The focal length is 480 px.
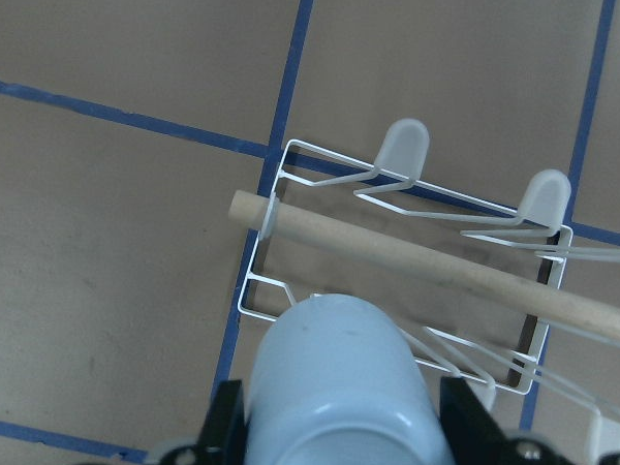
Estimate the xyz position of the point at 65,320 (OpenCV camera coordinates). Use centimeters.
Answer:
(-17.7, 6.4, 34.6)

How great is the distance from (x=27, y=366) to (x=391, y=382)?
0.31 m

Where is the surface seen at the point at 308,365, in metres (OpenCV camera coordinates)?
(0.000, 0.042, 0.151)

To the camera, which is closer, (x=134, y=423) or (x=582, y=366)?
(x=134, y=423)

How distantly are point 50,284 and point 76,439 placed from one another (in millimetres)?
114

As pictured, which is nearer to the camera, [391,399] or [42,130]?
[391,399]

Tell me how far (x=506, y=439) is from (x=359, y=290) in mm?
250

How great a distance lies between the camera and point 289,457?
129 mm

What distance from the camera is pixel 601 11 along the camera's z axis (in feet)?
1.26

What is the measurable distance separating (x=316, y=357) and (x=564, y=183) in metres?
0.14

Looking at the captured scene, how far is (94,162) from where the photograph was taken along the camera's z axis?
349mm

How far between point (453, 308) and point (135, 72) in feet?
0.97

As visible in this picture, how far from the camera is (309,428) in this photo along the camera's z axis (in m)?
0.13

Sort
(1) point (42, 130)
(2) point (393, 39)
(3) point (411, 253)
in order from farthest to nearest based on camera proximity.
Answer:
(2) point (393, 39), (1) point (42, 130), (3) point (411, 253)

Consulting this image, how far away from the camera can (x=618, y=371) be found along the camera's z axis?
1.252 ft

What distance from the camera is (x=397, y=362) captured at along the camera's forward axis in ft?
0.51

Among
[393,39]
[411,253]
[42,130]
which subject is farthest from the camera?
[393,39]

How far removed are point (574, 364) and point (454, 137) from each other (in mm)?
200

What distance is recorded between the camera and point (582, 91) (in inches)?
15.06

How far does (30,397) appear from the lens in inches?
13.48

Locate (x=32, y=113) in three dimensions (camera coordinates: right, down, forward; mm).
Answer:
(-201, -87, 345)

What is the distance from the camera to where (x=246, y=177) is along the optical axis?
35.8 cm
